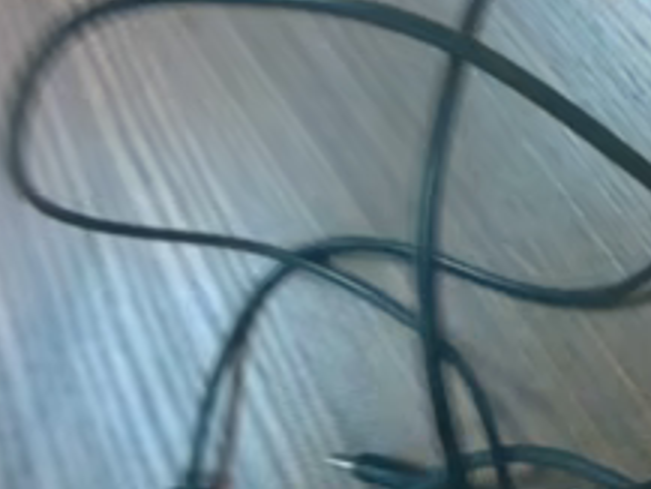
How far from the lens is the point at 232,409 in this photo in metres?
0.292

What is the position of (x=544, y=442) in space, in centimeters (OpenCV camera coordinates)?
(5.4, 4.9, 23.6)

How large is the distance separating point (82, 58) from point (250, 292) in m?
0.114

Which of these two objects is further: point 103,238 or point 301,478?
point 103,238

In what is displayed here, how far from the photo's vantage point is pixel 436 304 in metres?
0.261

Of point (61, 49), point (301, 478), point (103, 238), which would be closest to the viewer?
point (301, 478)

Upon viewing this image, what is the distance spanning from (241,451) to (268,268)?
52 millimetres

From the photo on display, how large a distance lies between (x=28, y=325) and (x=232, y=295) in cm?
8.1

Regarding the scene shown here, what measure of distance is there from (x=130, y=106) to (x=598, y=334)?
178mm

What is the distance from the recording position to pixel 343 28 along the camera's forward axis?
29.7cm

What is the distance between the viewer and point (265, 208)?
299mm

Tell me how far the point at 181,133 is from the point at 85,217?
0.142ft

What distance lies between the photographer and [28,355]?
1.119ft

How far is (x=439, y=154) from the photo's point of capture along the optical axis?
0.884 feet

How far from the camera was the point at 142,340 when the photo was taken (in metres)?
0.316

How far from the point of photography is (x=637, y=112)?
0.784ft

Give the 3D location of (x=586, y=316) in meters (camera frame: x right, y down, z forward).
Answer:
(0.065, 0.018, 0.236)

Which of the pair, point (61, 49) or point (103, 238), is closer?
point (103, 238)

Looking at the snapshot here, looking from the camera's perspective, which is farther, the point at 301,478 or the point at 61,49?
the point at 61,49

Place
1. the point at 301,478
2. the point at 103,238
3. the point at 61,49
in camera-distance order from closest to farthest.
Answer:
1. the point at 301,478
2. the point at 103,238
3. the point at 61,49

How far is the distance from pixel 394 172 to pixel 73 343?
0.122 metres

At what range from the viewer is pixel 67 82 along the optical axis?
358 millimetres

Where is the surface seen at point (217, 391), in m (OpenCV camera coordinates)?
(-0.029, 0.043, 0.296)
